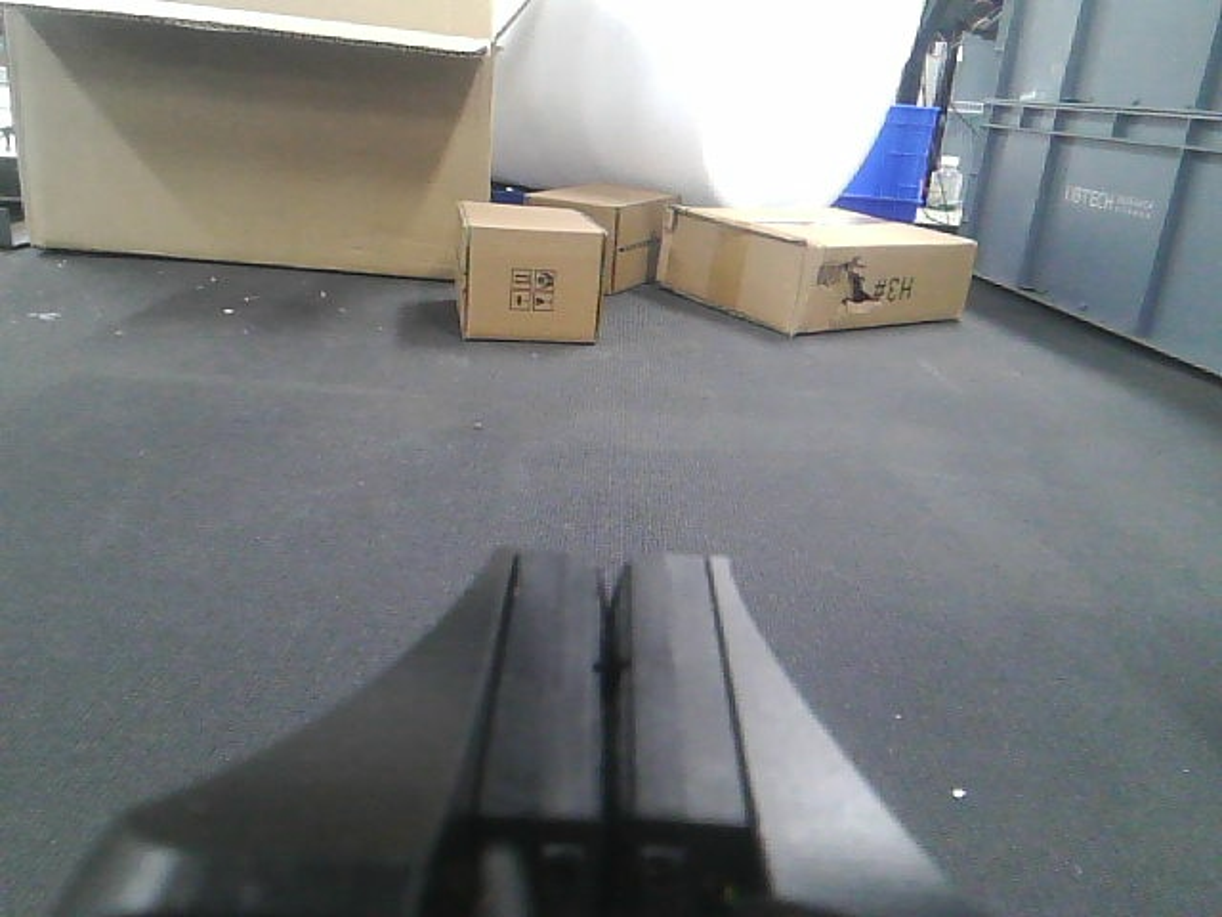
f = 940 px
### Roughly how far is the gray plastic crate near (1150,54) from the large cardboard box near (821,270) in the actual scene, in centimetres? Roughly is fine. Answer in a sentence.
The distance separating the gray plastic crate near (1150,54) and the large cardboard box near (821,270) is roughly 40 centimetres.

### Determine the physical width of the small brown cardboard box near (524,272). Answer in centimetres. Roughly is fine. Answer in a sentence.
The breadth of the small brown cardboard box near (524,272) is about 12 centimetres.

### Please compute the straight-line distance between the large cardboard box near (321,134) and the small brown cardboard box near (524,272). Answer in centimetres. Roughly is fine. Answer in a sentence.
Between the large cardboard box near (321,134) and the small brown cardboard box near (524,272), the distance is 31 centimetres.

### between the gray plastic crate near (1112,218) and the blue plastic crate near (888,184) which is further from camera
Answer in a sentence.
Of the gray plastic crate near (1112,218) and the blue plastic crate near (888,184), the one with the larger depth is the blue plastic crate.

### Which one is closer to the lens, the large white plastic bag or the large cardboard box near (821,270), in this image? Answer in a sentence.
Of the large white plastic bag and the large cardboard box near (821,270), the lower depth value goes to the large cardboard box.

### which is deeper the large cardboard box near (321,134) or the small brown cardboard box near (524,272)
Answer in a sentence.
Of the large cardboard box near (321,134) and the small brown cardboard box near (524,272), the more distant from the viewpoint is the large cardboard box.

